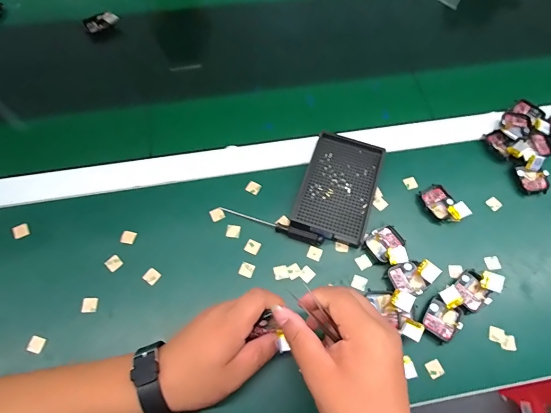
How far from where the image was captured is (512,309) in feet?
1.29

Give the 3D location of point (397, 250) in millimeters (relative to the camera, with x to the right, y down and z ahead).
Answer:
(142, 51, 397)

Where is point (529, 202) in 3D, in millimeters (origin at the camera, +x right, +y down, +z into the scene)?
(330, -5, 443)

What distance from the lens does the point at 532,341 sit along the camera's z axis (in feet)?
1.24

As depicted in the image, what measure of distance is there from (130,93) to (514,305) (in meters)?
0.87

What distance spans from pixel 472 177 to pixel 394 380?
315mm

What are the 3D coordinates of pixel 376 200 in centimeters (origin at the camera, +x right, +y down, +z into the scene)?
(13.1, -0.8, 43.9)

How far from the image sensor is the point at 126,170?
45.2 cm

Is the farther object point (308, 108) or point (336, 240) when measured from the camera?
point (308, 108)

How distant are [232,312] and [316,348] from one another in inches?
3.31

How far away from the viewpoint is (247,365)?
0.30 m

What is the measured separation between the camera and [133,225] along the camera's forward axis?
424 millimetres

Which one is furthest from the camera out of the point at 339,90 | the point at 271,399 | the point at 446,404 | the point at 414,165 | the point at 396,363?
the point at 446,404

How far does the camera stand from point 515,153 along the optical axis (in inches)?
17.89

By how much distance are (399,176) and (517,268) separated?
0.18 metres

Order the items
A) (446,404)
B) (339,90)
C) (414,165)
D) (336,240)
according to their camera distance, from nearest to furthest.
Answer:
(336,240) → (414,165) → (339,90) → (446,404)

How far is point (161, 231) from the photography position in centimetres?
42.0

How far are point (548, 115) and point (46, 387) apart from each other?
694 mm

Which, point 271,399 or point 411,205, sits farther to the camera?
point 411,205

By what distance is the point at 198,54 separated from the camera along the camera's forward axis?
0.74 meters

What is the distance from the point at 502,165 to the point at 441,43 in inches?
40.09

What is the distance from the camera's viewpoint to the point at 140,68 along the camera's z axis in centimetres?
80.0

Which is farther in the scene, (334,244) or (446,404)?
(446,404)
